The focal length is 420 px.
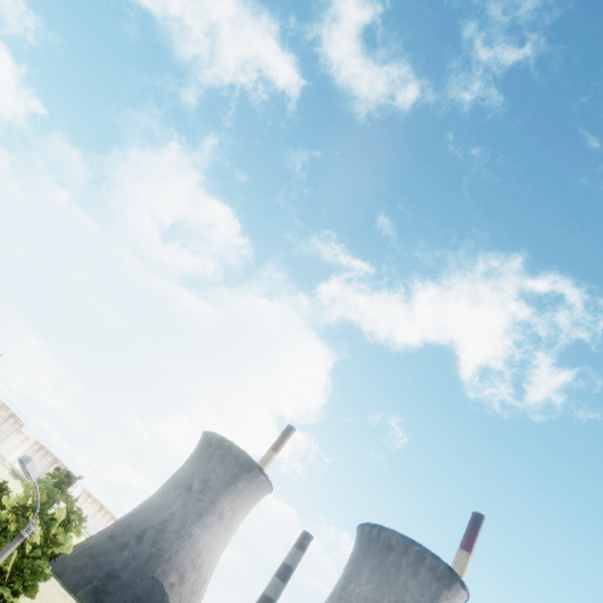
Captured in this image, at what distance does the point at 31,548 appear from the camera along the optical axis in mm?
16794

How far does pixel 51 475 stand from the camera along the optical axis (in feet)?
61.4

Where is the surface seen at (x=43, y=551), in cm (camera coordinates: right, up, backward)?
(-1107, -1081, -1700)

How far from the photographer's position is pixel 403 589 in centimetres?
7497

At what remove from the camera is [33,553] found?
1653 cm

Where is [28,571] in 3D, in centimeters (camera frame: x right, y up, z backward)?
(-1115, -1111, -1613)

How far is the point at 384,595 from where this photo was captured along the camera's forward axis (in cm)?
7440

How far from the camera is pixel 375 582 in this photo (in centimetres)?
7650

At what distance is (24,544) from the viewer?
1734 centimetres

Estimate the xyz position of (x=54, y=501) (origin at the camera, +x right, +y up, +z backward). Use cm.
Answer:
(-1102, -903, -1793)

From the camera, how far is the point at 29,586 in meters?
21.7

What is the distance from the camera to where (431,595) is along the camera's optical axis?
247 feet
